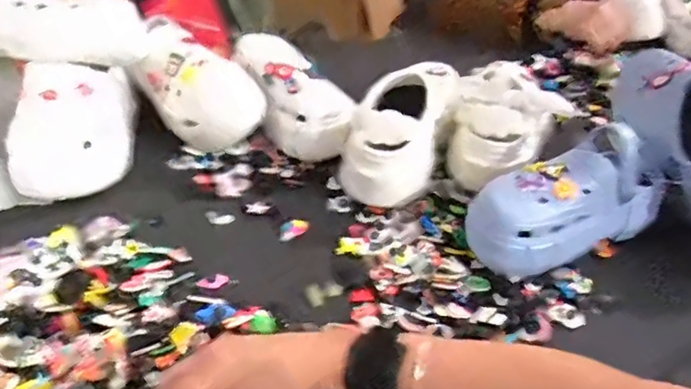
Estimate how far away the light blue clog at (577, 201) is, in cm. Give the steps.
Edge pixels: (470, 248), (645, 162)
Real size ≈ 22.0 cm
Size in pixels = sqrt((645 - 470)^2 + (248 - 162)^2) = 195 px
Focal length ≈ 590 px
Distance = focal length * real size / size in pixels = 590 * 22.0 / 195 = 66.6 cm
